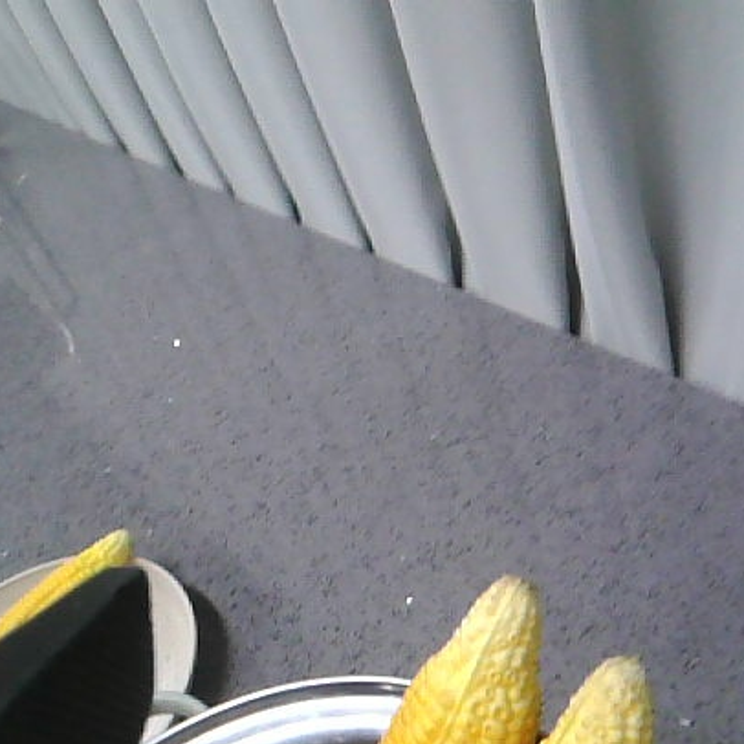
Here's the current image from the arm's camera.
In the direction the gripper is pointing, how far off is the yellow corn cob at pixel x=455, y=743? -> Approximately 9.4 cm.
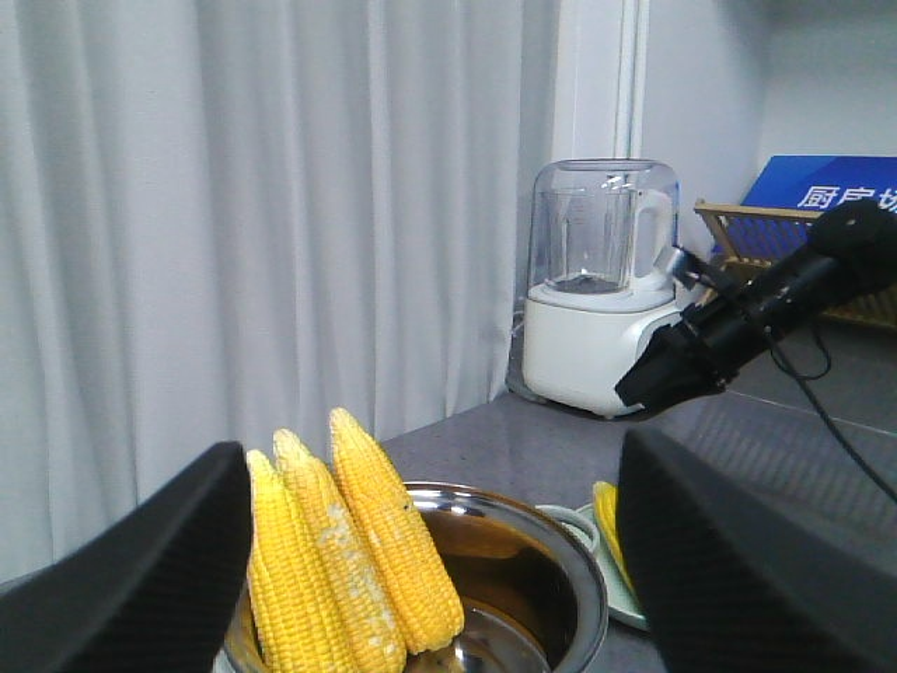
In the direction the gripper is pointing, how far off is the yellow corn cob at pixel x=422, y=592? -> Approximately 27.2 cm.
